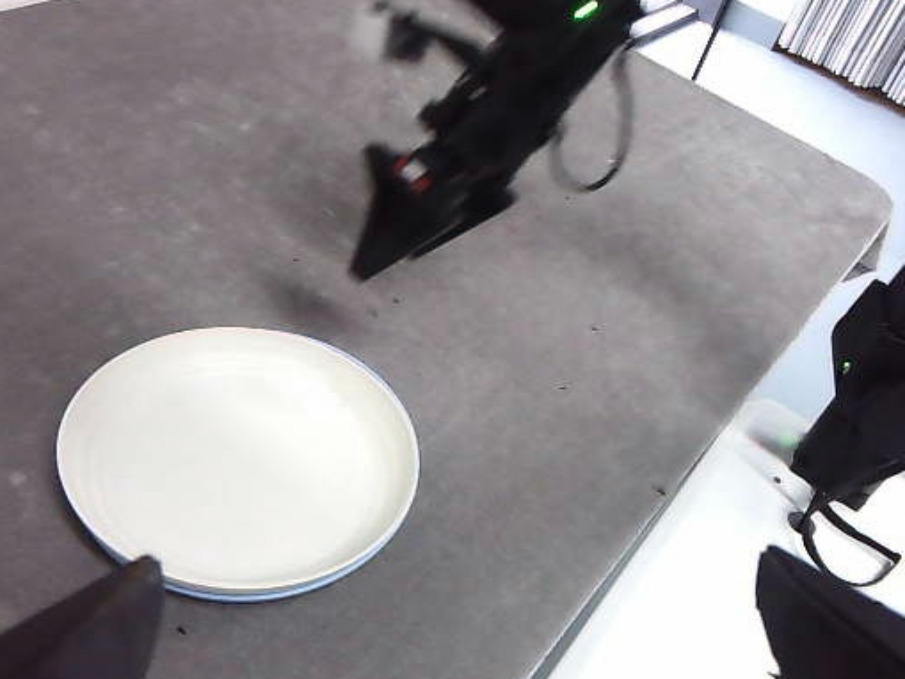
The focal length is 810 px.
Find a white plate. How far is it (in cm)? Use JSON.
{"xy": [246, 457], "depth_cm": 50.5}
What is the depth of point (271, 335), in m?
0.56
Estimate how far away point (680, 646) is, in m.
0.48
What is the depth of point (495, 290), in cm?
67.5
